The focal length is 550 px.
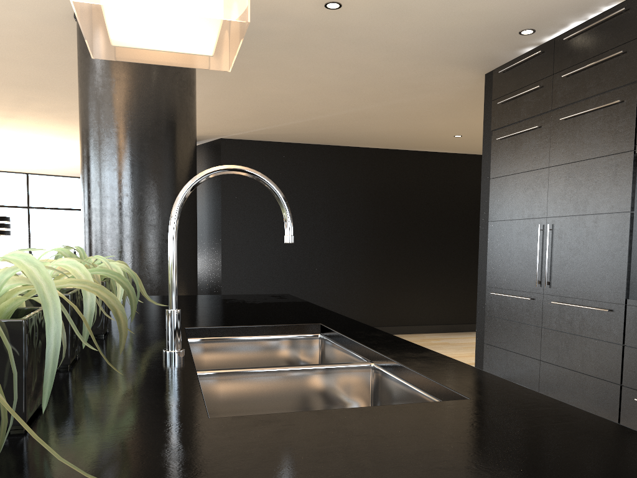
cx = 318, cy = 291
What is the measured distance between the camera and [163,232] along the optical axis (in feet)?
11.9

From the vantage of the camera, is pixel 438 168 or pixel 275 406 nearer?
pixel 275 406

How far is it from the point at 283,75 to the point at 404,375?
402cm

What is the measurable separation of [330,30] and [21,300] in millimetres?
3415

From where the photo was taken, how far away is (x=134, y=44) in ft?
6.87

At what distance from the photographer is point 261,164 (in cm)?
750

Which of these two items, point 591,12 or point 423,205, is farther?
point 423,205

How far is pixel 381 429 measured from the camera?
0.74 meters

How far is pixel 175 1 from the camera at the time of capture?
68.2 inches

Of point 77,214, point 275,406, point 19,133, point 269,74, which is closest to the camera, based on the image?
point 275,406

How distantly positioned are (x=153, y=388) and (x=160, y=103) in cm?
303

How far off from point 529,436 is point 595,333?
2999mm

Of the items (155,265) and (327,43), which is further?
(327,43)

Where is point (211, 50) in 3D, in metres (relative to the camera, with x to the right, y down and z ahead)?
(-0.42, -0.94, 2.15)

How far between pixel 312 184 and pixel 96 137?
4.56 m

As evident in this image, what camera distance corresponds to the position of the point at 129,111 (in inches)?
134

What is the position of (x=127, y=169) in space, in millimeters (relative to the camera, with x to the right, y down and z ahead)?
(-1195, -762, 3432)

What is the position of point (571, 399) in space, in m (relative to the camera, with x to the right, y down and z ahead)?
(1.64, 0.70, 3.57)

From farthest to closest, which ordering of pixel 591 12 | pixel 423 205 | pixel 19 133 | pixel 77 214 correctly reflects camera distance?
pixel 77 214 > pixel 423 205 > pixel 19 133 > pixel 591 12

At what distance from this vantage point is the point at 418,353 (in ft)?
4.20

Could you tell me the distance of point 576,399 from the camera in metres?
3.52

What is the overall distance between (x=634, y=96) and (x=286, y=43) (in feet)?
7.37

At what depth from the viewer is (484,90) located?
4984 mm
